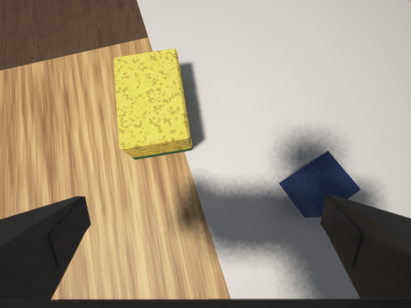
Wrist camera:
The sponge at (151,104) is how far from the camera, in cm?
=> 21 centimetres
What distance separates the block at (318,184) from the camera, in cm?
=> 19 centimetres
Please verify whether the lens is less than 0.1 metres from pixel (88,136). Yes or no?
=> no
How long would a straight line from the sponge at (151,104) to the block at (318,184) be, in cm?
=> 16 centimetres
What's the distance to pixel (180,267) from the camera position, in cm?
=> 21 centimetres
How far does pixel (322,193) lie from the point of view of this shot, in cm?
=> 19 centimetres
